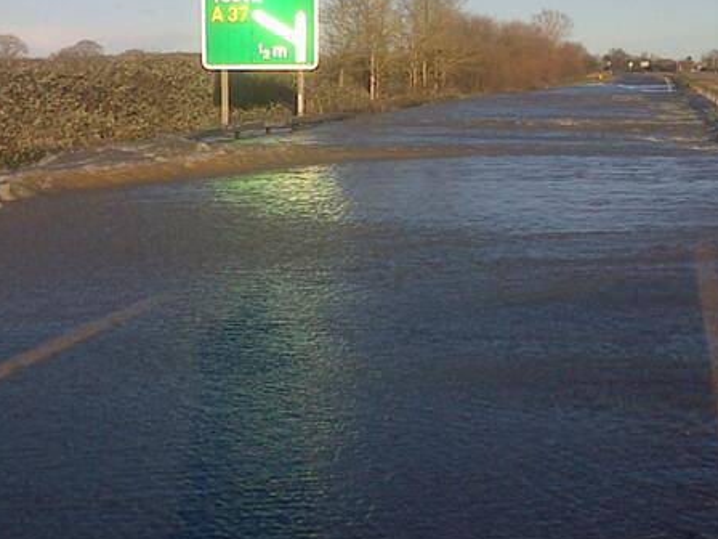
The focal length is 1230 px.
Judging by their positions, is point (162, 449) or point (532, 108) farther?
point (532, 108)

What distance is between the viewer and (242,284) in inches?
447

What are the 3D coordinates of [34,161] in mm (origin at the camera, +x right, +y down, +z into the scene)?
(-6725, -2240, 25165)

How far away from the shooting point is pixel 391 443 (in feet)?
21.4

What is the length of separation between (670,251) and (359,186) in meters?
8.05

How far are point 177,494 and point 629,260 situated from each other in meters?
7.81

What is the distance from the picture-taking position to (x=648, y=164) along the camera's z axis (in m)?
25.1

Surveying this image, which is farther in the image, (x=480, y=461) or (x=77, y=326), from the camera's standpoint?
(x=77, y=326)

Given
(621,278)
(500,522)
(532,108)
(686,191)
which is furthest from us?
(532,108)

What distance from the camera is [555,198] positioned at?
18.5m

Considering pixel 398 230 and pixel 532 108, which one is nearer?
pixel 398 230

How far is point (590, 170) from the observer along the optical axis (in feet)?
77.0

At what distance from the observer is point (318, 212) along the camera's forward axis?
1688cm

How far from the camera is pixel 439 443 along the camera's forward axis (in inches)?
257

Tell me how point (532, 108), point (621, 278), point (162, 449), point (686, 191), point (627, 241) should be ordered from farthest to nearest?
point (532, 108) > point (686, 191) > point (627, 241) > point (621, 278) > point (162, 449)

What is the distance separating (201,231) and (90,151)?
36.0ft

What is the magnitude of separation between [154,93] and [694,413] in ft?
142

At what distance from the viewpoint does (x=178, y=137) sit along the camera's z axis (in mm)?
29910

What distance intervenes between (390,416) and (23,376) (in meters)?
2.52

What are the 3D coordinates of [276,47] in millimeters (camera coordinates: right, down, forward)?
(-2302, -6197, 34088)

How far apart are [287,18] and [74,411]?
91.0 feet

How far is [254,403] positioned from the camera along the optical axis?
7.29 meters

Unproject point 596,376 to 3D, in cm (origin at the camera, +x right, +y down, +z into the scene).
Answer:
(153, 69, 800)
